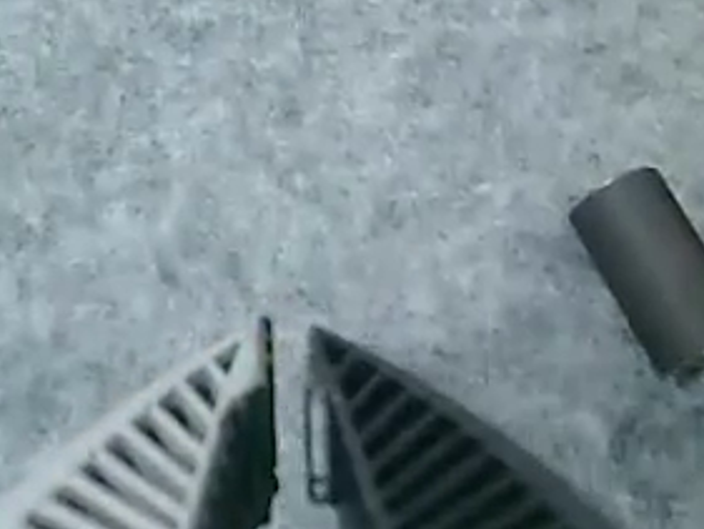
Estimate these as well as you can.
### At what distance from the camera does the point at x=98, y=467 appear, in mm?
105 millimeters.

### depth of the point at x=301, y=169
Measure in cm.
Roughly 19.1 centimeters from the viewpoint.

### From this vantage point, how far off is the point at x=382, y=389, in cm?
11.9 centimeters from the camera.

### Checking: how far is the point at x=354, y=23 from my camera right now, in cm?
The depth is 20.3 centimeters.

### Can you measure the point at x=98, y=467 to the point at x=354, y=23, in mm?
Approximately 119 millimeters.

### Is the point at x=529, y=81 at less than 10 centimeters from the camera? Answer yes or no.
no

